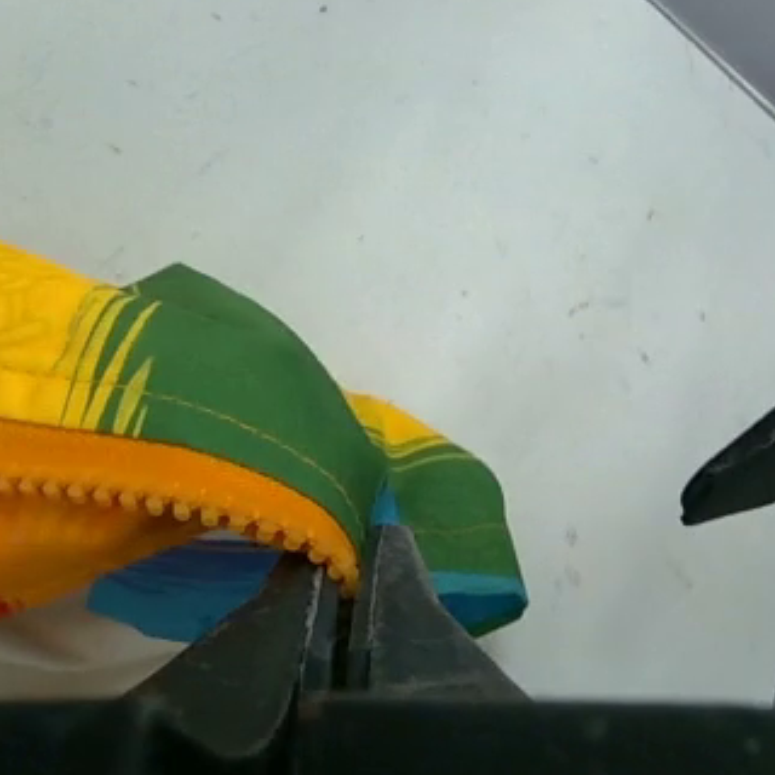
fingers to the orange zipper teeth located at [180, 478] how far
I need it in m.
0.040
